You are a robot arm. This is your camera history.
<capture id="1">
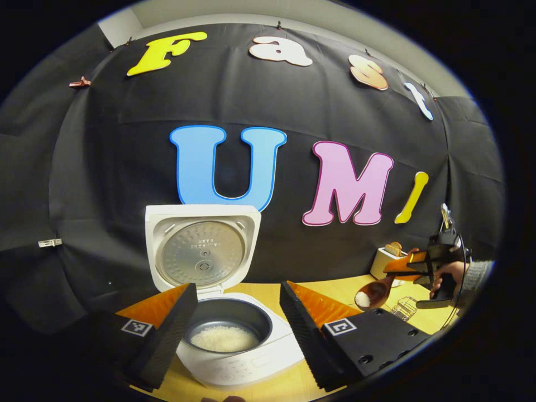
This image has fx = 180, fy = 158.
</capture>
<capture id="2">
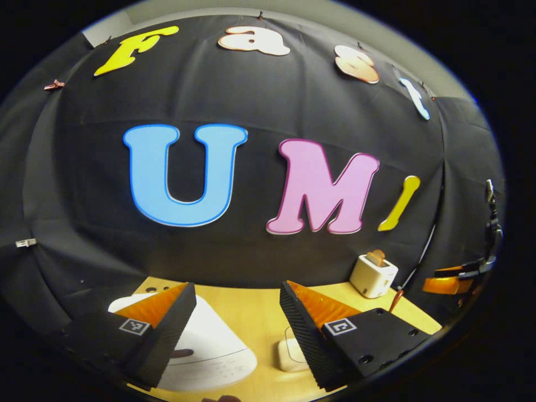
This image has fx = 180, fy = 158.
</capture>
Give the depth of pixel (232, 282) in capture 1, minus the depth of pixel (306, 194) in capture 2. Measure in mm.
-101 mm
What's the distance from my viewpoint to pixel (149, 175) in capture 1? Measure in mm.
462 mm
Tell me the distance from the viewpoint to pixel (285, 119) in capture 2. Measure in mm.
447 mm
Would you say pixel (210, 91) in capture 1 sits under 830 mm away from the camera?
yes
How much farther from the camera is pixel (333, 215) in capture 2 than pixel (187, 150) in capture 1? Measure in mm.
104 mm
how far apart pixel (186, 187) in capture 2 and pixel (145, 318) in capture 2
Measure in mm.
422 mm
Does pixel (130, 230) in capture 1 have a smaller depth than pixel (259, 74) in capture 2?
no
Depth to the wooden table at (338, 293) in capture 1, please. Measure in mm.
636 mm
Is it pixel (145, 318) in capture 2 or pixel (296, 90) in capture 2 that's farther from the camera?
pixel (296, 90) in capture 2
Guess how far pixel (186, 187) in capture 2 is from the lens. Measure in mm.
440 mm
